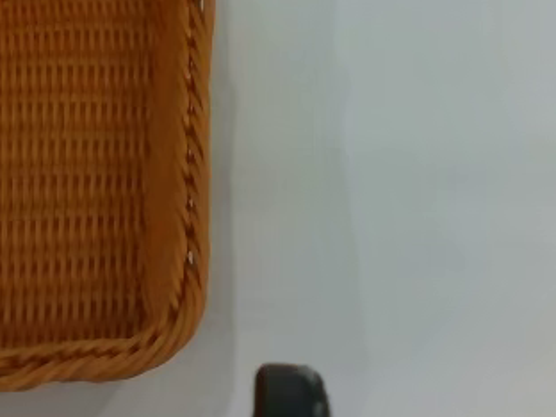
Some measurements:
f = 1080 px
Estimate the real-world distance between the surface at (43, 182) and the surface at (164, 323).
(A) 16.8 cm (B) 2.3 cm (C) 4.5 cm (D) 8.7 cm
A

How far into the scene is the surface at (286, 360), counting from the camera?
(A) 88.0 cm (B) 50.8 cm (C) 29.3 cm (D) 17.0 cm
B

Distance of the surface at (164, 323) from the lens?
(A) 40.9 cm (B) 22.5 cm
A

